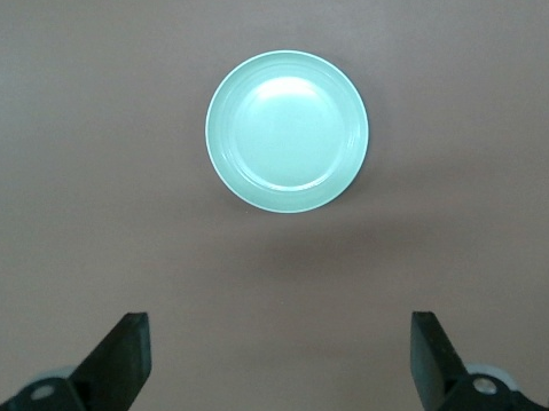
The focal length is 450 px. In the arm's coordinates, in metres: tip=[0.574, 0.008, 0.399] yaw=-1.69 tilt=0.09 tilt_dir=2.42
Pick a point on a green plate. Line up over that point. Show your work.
Green plate: pixel (287, 115)
Going straight down, the gripper lands at: (318, 151)
Error right in the image ≈ -0.038 m
Error up in the image ≈ 0.046 m
Image right, in the arm's axes = (cos(yaw), sin(yaw)) = (cos(-1.69), sin(-1.69)) = (-0.119, -0.993)
Image up, in the arm's axes = (-sin(yaw), cos(yaw)) = (0.993, -0.119)
Move = error right * image right + error up * image up = -0.038 * (-0.119, -0.993) + 0.046 * (0.993, -0.119) = (0.050, 0.032) m
New position = tip + move = (0.574, 0.008) + (0.050, 0.032) = (0.624, 0.040) m
Length of the move = sqrt(0.050^2 + 0.032^2) = 0.059 m
Lined up to begin with (within 0.02 m)? 0.059 >= 0.02, so no
